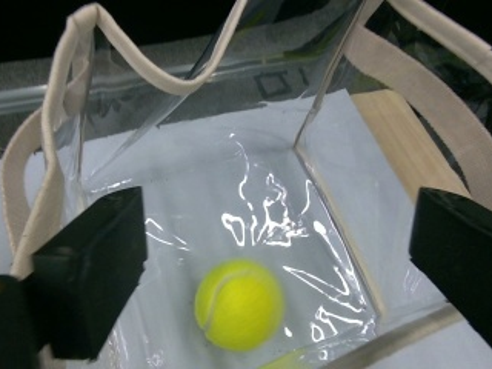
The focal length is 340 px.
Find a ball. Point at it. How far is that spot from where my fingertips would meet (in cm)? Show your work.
Where the fingertips would meet: at (276, 203), depth ≈ 11.2 cm
Ball: at (240, 303), depth ≈ 24.7 cm
Forward = object depth - fingertip depth = 24.7 - 11.2 = 13.5 cm
Right of the fingertips ≈ -1.6 cm
Down from the fingertips ≈ 8.2 cm
Total distance = sqrt(forward^2 + right^2 + down^2) = sqrt(13.5^2 + (-1.6)^2 + 8.2^2) = 15.9 cm
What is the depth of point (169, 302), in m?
0.28
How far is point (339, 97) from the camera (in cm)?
40.2
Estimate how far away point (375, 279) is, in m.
0.32
